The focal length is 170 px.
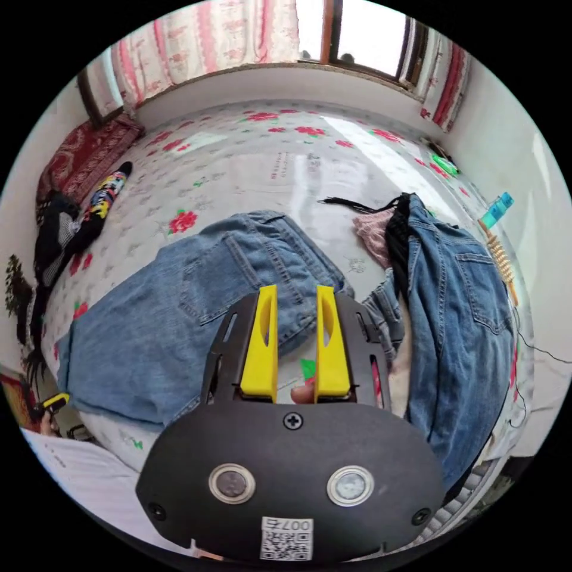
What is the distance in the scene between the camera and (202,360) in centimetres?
25.3

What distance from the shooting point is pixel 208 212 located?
0.398 metres

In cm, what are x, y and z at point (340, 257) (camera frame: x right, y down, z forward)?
(11.8, -7.9, 35.6)

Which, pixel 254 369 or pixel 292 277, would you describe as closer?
pixel 254 369

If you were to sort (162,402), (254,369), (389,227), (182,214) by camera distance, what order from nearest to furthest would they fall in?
(254,369), (162,402), (389,227), (182,214)

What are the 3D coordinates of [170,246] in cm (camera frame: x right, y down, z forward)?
(-28.8, -11.2, 34.5)

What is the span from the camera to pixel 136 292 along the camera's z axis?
0.986 feet

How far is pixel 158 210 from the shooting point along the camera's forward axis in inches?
16.21

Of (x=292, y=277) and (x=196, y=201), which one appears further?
(x=196, y=201)

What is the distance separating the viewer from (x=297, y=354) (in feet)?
0.944

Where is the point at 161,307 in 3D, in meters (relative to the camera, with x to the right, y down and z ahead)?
(-0.250, 0.030, 0.278)

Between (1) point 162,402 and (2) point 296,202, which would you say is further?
(2) point 296,202

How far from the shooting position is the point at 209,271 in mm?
290

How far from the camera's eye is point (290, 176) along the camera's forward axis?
0.453 m

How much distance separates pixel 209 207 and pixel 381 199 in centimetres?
51.8

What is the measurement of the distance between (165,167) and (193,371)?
0.860m

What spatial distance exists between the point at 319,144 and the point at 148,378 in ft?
3.166

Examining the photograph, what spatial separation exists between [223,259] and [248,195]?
24.5cm

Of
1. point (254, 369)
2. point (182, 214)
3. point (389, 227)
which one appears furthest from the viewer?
point (182, 214)

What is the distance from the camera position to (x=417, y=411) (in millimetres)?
184

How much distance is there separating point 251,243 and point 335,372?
278 millimetres

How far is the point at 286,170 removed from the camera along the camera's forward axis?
18.31 inches

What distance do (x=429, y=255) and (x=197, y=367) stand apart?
469 mm
